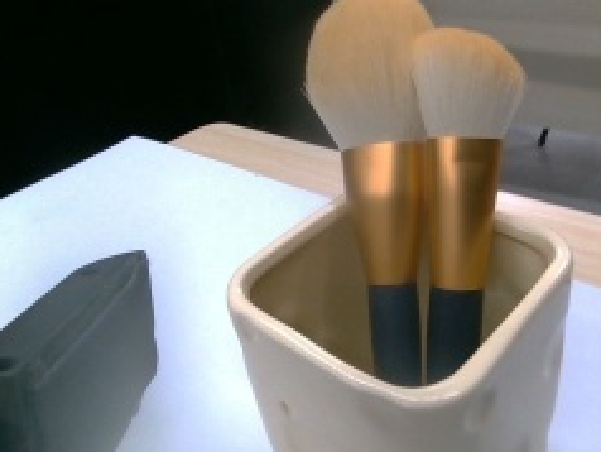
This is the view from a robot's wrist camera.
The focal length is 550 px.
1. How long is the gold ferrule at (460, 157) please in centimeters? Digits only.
4.4
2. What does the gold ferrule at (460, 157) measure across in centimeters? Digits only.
2.0
